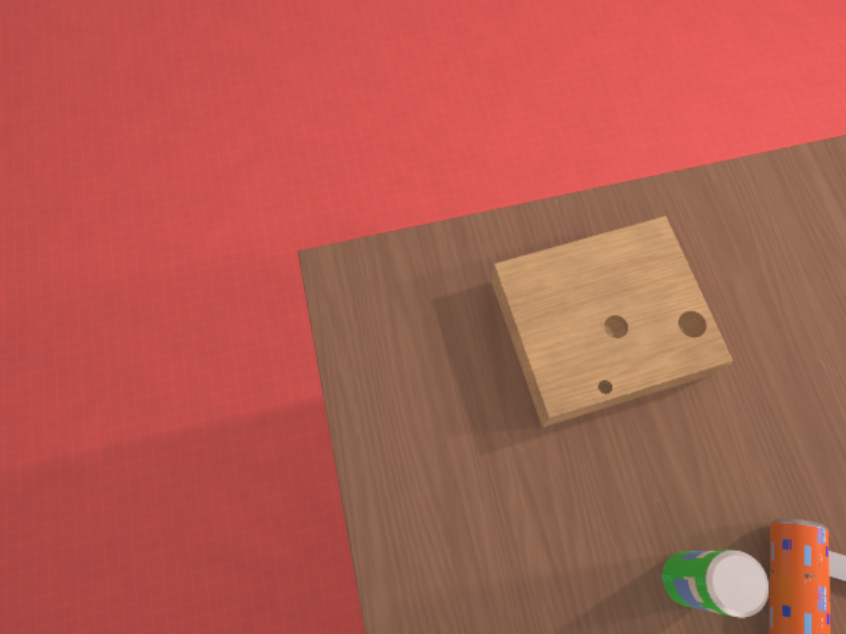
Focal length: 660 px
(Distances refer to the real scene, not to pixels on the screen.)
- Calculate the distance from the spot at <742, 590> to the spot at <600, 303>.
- 31cm
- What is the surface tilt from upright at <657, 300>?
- 90°
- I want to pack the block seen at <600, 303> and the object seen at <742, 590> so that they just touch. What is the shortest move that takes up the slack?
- 17cm
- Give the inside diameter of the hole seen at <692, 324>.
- 3cm
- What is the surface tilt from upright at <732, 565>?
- 90°
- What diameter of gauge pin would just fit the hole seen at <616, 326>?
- 3cm
